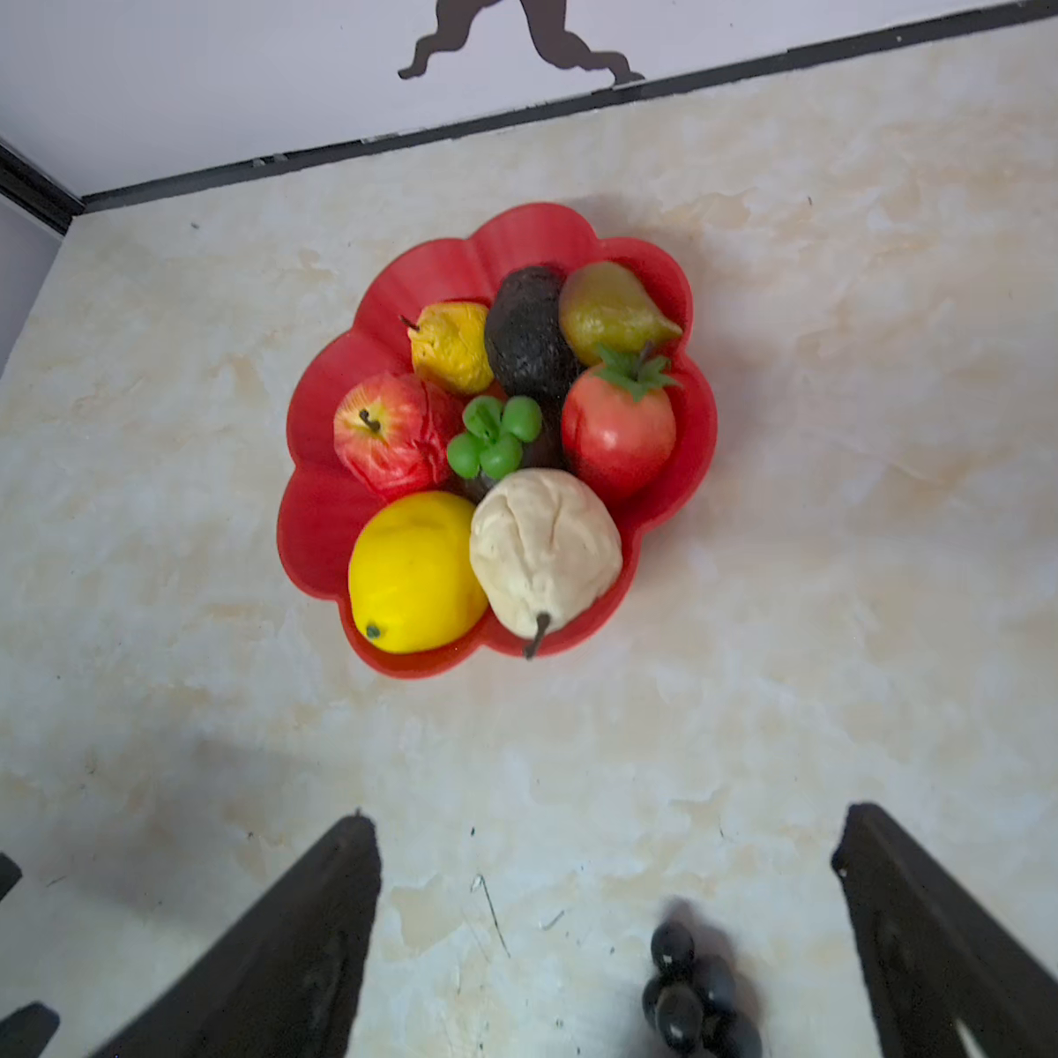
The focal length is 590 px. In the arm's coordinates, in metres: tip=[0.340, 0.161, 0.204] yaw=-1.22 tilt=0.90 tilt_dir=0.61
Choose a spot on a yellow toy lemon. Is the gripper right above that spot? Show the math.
Yellow toy lemon: at (416, 597)
Going straight down, the gripper lands at: (746, 802)
Error right in the image ~ -0.130 m
Error up in the image ~ 0.078 m
Image right, in the arm's axes = (cos(yaw), sin(yaw)) = (cos(-1.22), sin(-1.22)) = (0.344, -0.939)
Image up, in the arm's axes = (-sin(yaw), cos(yaw)) = (0.939, 0.344)
Move = error right * image right + error up * image up = -0.130 * (0.344, -0.939) + 0.078 * (0.939, 0.344) = (0.029, 0.149) m
Goal = tip + move = (0.340, 0.161) + (0.029, 0.149) = (0.369, 0.310) m
Length of the move = sqrt(0.029**2 + 0.149**2) = 0.152 m
Lined up (within 0.02 m)? 0.152 >= 0.02, so no
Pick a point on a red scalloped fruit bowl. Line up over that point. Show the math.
Red scalloped fruit bowl: at (451, 270)
Going straight down, the gripper lands at: (746, 802)
Error right in the image ~ -0.149 m
Error up in the image ~ 0.276 m
Image right, in the arm's axes = (cos(yaw), sin(yaw)) = (cos(-1.22), sin(-1.22)) = (0.344, -0.939)
Image up, in the arm's axes = (-sin(yaw), cos(yaw)) = (0.939, 0.344)
Move = error right * image right + error up * image up = -0.149 * (0.344, -0.939) + 0.276 * (0.939, 0.344) = (0.208, 0.235) m
Goal = tip + move = (0.340, 0.161) + (0.208, 0.235) = (0.548, 0.396) m
Length of the move = sqrt(0.208**2 + 0.235**2) = 0.314 m
Lined up before the move (within 0.02 m)? 0.314 >= 0.02, so no
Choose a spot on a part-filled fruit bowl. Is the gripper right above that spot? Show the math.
Part-filled fruit bowl: at (552, 438)
Going straight down, the gripper lands at: (746, 802)
Error right in the image ~ -0.081 m
Error up in the image ~ 0.161 m
Image right, in the arm's axes = (cos(yaw), sin(yaw)) = (cos(-1.22), sin(-1.22)) = (0.344, -0.939)
Image up, in the arm's axes = (-sin(yaw), cos(yaw)) = (0.939, 0.344)
Move = error right * image right + error up * image up = -0.081 * (0.344, -0.939) + 0.161 * (0.939, 0.344) = (0.123, 0.131) m
Goal = tip + move = (0.340, 0.161) + (0.123, 0.131) = (0.463, 0.292) m
Length of the move = sqrt(0.123**2 + 0.131**2) = 0.180 m
Lined up (within 0.02 m)? 0.180 >= 0.02, so no
